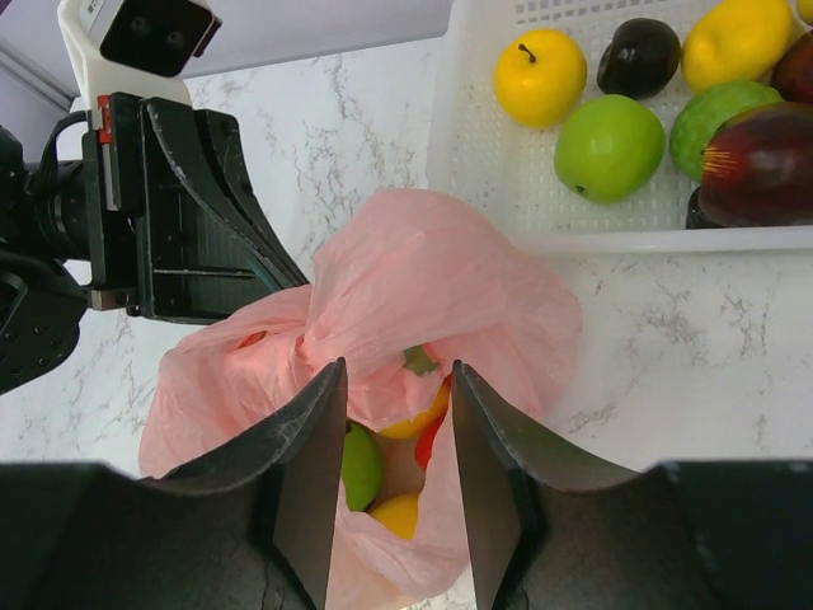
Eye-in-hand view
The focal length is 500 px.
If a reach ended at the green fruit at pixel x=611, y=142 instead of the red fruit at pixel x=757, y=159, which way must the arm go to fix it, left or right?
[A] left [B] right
B

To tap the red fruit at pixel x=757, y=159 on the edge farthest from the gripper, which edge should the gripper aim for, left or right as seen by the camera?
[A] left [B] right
B

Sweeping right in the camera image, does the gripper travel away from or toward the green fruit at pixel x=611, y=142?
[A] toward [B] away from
A

